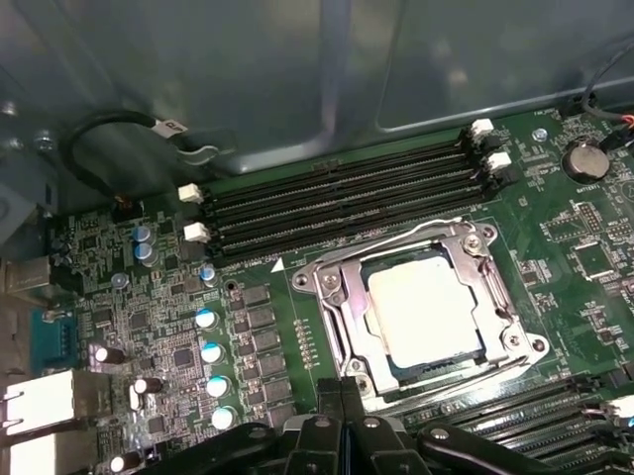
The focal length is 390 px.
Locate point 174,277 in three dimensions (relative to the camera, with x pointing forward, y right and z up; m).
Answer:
(0.182, -0.065, -0.017)

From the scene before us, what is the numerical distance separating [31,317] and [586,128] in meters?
0.29

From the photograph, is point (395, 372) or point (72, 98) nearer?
point (72, 98)

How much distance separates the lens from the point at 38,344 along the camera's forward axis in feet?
0.53

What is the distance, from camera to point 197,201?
0.18 m

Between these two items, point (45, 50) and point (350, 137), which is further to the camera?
point (350, 137)

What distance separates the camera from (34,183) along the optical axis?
0.14 m

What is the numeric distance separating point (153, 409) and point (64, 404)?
0.117 feet

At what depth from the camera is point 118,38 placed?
12.3 cm

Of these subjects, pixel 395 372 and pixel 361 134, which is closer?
pixel 395 372

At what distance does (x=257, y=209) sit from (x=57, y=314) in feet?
0.33

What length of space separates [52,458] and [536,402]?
0.18 meters

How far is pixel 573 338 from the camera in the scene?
17.5cm

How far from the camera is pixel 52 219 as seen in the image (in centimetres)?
19.3

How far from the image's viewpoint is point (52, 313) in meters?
0.17

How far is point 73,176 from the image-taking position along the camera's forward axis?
0.16 meters

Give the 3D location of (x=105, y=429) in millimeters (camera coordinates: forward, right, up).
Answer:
(159, -86, -77)
